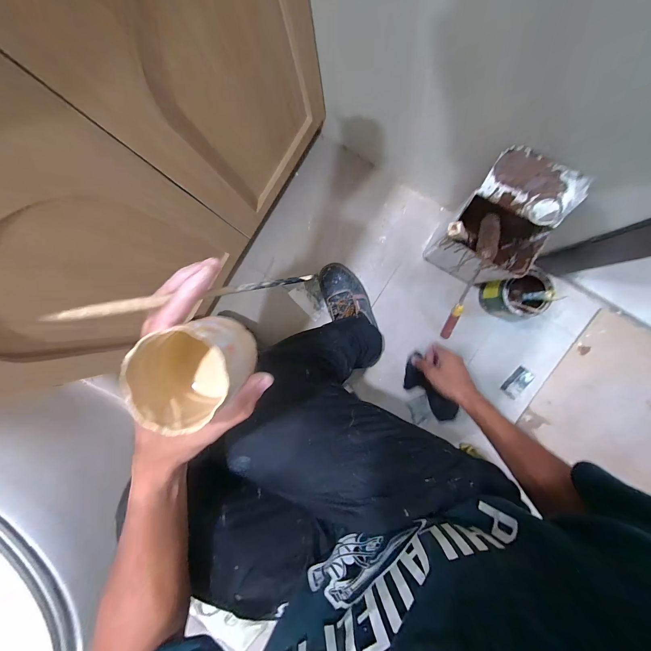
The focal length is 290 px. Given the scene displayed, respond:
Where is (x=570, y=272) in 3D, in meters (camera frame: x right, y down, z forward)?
(0.597, -0.129, 0.708)

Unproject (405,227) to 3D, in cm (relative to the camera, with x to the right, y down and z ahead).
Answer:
(21.5, -26.4, 78.0)

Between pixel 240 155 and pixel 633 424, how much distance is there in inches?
46.09

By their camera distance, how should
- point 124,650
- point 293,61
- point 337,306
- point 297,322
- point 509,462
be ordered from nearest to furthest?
1. point 124,650
2. point 509,462
3. point 293,61
4. point 337,306
5. point 297,322

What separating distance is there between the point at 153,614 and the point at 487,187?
2.390 feet

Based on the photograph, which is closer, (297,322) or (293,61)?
(293,61)

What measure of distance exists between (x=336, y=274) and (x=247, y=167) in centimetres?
31.0

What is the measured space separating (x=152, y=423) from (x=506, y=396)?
0.839 metres

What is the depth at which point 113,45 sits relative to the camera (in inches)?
10.53

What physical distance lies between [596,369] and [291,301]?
82.7cm

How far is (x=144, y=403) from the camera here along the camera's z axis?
18.2 centimetres

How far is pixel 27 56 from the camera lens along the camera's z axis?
0.744 feet

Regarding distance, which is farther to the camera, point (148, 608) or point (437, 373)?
point (437, 373)

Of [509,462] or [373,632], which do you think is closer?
[373,632]

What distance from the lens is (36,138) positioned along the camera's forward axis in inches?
10.36

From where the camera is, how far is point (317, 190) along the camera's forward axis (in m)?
0.795

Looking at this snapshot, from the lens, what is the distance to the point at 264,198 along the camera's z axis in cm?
67.9

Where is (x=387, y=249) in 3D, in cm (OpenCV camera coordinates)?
(16.9, -20.5, 78.9)

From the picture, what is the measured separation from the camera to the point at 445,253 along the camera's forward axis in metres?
0.757

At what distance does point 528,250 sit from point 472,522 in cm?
51.9

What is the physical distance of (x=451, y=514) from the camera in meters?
0.348

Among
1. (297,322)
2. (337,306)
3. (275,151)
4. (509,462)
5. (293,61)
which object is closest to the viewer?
(509,462)

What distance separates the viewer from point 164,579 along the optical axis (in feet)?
0.877
